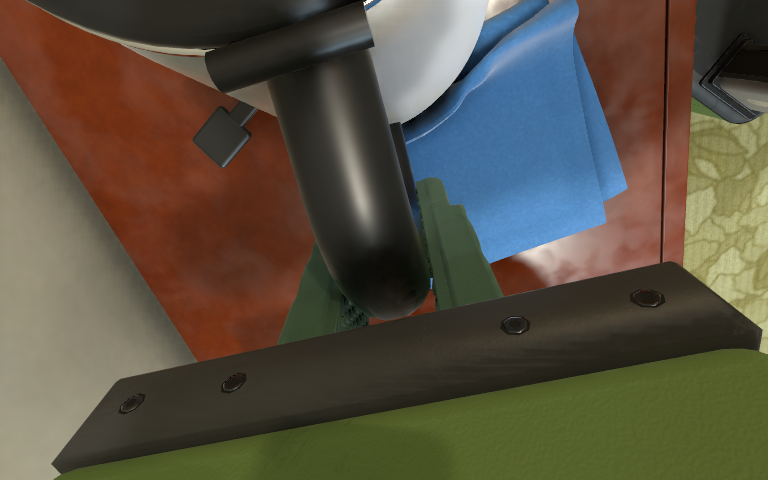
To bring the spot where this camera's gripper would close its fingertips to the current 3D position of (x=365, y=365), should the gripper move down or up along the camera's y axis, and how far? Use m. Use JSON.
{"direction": "down", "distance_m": 0.034}

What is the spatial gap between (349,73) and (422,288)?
2.16 inches

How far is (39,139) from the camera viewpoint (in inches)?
12.35

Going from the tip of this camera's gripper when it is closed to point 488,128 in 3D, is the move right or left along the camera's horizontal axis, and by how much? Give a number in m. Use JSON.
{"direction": "right", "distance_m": 0.066}

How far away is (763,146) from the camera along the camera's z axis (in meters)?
1.097

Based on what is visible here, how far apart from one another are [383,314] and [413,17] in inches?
2.77

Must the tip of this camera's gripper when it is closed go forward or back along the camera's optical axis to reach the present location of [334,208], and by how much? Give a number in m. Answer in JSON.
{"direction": "back", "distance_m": 0.101}

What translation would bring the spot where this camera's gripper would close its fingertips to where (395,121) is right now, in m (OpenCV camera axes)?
(0.001, -0.051, 0.032)

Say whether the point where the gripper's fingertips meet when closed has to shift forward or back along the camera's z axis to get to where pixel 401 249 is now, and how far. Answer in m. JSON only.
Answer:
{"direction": "back", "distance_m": 0.094}

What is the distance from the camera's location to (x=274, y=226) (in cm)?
33.0

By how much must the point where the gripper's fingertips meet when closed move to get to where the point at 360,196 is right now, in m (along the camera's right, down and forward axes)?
(-0.010, 0.004, -0.101)

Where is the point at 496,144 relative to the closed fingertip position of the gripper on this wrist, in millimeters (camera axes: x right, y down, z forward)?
(72, -53, 94)

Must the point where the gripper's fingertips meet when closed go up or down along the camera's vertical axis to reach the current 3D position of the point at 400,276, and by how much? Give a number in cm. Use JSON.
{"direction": "down", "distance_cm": 2.1}

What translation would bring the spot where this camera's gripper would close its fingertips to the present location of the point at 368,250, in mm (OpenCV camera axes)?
(-8, 15, -98)

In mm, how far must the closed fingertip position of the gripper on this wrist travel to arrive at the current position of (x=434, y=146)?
112

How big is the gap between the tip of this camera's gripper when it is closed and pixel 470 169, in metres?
0.122

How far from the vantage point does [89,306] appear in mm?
320

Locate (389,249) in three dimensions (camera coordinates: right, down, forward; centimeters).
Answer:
(0.1, 0.2, 8.9)

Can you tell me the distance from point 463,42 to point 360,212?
0.111m

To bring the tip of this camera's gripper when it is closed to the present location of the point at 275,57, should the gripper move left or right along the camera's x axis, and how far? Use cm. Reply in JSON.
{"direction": "left", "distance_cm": 2.3}
